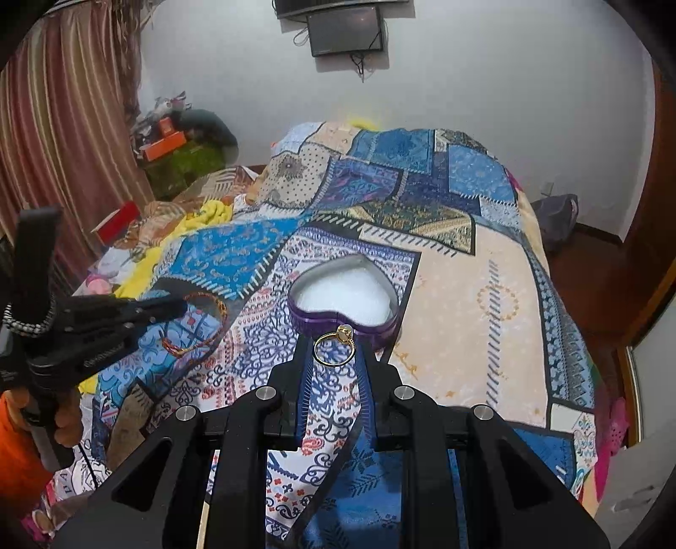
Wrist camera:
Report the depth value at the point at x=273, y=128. 1.500m.
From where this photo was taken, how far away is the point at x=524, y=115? 0.921m.
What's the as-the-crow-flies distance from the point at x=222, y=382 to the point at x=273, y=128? 1.712m.
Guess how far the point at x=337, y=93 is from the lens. 1.236m.
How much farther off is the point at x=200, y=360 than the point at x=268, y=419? 0.165m.
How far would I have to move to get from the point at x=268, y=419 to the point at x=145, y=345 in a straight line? 0.274m.
